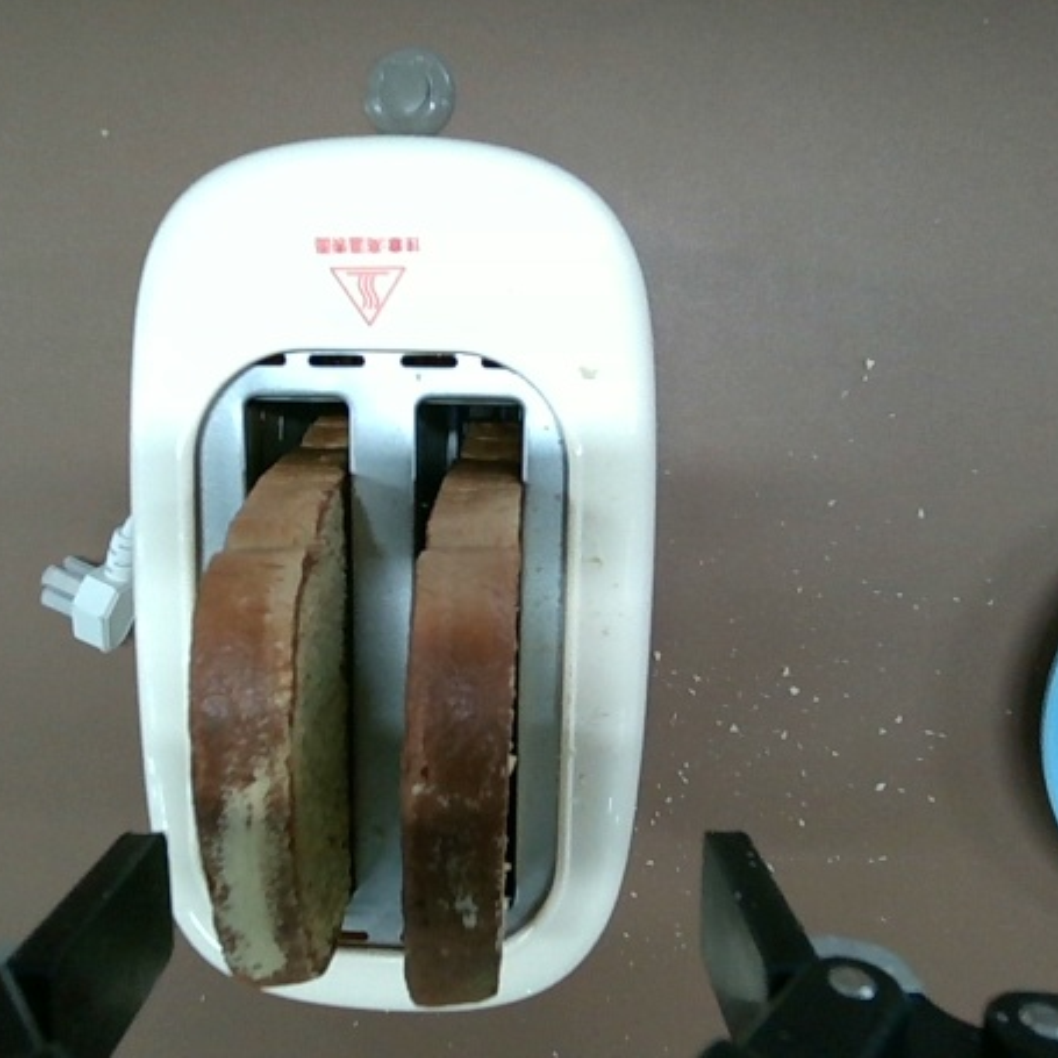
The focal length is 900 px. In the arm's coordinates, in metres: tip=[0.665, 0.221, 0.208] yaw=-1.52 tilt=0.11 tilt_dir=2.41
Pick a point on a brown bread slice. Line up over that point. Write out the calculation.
Brown bread slice: pixel (268, 687)
Spot straight below the gripper: (439, 850)
Offset right in the image: about -0.027 m
Offset up in the image: about 0.034 m
Image right, in the arm's axes = (cos(yaw), sin(yaw)) = (cos(-1.52), sin(-1.52)) = (0.051, -0.999)
Image up, in the arm's axes = (-sin(yaw), cos(yaw)) = (0.999, 0.051)
Move = offset right * image right + offset up * image up = -0.027 * (0.051, -0.999) + 0.034 * (0.999, 0.051) = (0.033, 0.029) m
New position = tip + move = (0.665, 0.221) + (0.033, 0.029) = (0.698, 0.250) m
Length of the move = sqrt(0.033^2 + 0.029^2) = 0.044 m
Lined up to begin with (within 0.02 m)? 0.044 >= 0.02, so no
